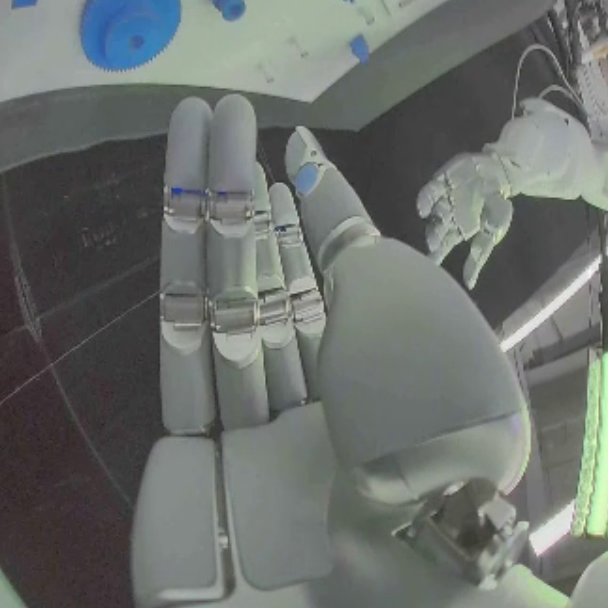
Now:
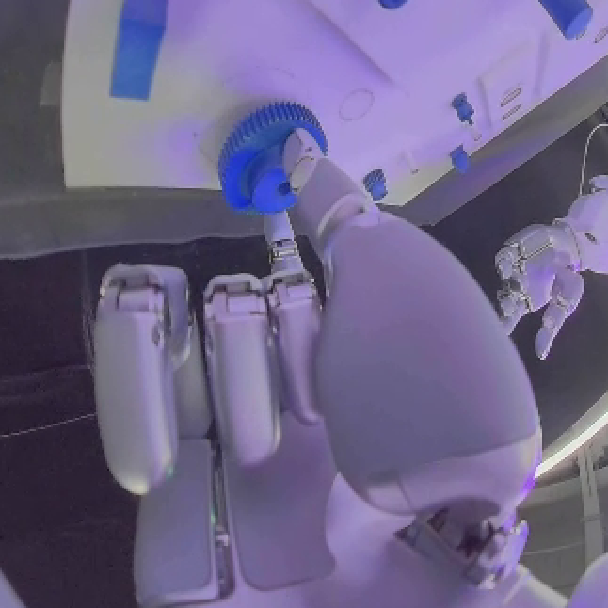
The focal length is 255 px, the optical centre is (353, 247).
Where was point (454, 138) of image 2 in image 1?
[345, 22]
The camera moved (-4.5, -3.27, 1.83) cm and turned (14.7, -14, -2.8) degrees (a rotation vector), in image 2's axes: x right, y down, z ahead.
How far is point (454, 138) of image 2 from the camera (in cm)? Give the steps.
In image 1: (345, 22)
Lens distortion: too large to triangulate
Depth ≈ 25.9 cm
